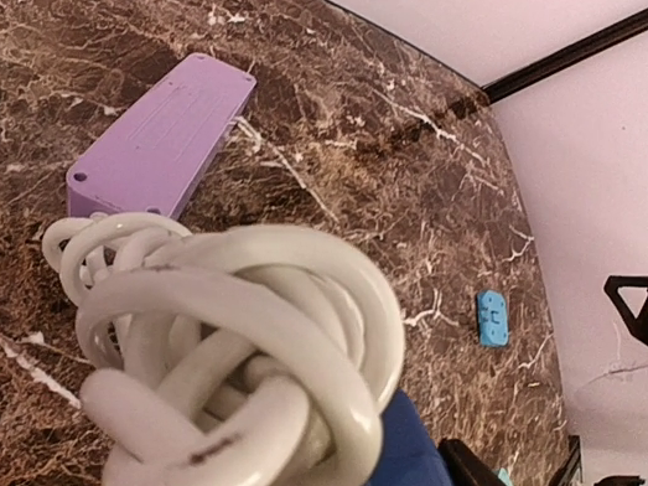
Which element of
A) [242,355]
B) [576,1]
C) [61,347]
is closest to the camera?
[242,355]

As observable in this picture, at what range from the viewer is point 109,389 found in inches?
2.29

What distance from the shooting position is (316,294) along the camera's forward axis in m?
0.070

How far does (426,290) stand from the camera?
0.418 metres

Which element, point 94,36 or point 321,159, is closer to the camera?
point 94,36

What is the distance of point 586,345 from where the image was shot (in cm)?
69.6

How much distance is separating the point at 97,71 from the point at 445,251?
385 mm

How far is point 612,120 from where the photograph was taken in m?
0.653

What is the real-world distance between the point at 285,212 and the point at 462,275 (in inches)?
10.15

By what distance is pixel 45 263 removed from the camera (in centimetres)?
18.9

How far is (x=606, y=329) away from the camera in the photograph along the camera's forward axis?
2.198 ft

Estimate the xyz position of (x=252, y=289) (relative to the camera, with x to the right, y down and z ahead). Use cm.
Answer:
(-1.1, 0.7, 6.4)

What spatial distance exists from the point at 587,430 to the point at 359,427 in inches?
34.56

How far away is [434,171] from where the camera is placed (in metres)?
0.499

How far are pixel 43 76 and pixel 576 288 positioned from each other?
850 millimetres

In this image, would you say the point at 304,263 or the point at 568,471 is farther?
the point at 568,471

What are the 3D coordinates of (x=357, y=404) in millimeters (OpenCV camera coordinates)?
(5, 24, 61)

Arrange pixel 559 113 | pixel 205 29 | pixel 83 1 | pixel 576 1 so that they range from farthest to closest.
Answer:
pixel 559 113 → pixel 576 1 → pixel 205 29 → pixel 83 1

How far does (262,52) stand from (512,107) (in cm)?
65.1

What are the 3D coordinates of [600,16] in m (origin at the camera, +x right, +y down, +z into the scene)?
(0.508, -0.406, 0.586)

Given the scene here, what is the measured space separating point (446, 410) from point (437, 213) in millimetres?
216

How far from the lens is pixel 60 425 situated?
0.171 metres

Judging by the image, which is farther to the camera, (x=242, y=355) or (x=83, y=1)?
(x=83, y=1)
